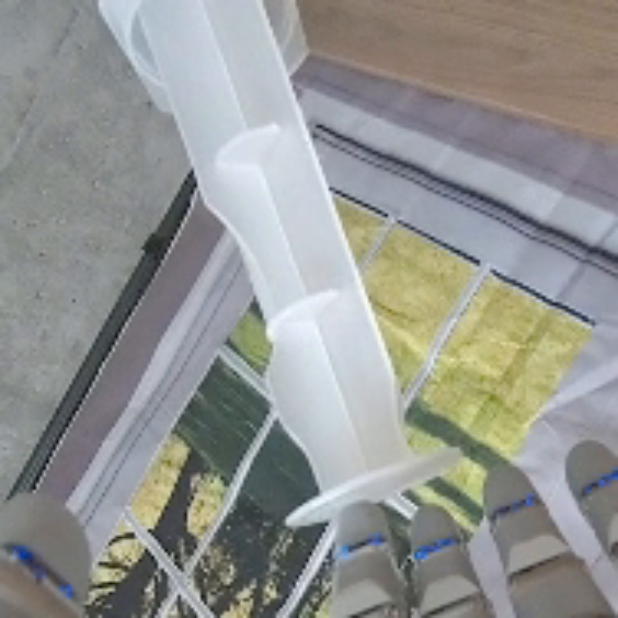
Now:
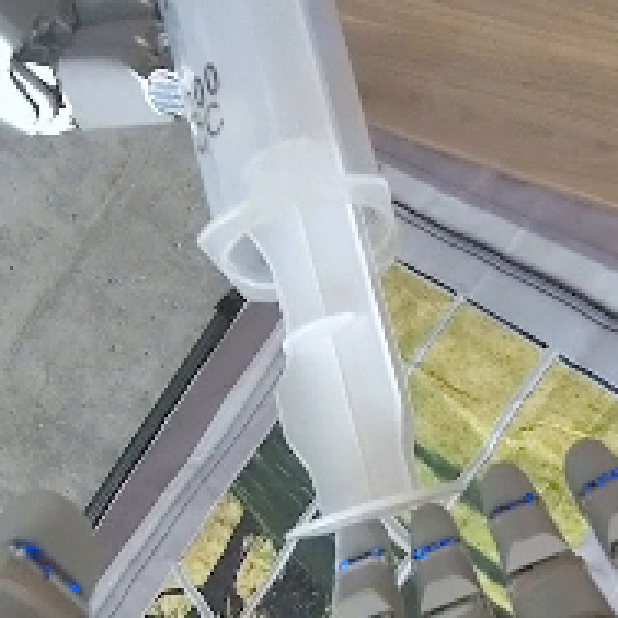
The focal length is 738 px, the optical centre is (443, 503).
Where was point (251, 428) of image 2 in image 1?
[190, 368]
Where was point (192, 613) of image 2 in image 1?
[145, 555]
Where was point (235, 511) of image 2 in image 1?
[180, 451]
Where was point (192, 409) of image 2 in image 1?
[127, 353]
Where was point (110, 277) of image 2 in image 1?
[28, 220]
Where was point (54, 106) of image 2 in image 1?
moved
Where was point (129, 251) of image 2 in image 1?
[47, 192]
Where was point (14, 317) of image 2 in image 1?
out of view
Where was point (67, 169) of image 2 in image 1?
out of view
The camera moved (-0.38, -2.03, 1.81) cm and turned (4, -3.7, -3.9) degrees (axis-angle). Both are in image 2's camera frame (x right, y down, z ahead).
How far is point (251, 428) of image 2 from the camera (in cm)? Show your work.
Same point in image 1: (190, 368)
Lens distortion: small, but non-square pixels can throw off triangulation
Estimated depth ≈ 82.1 cm
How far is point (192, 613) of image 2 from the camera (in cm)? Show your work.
Same point in image 1: (145, 555)
Lens distortion: small, but non-square pixels can throw off triangulation
Estimated depth ≈ 76.4 cm
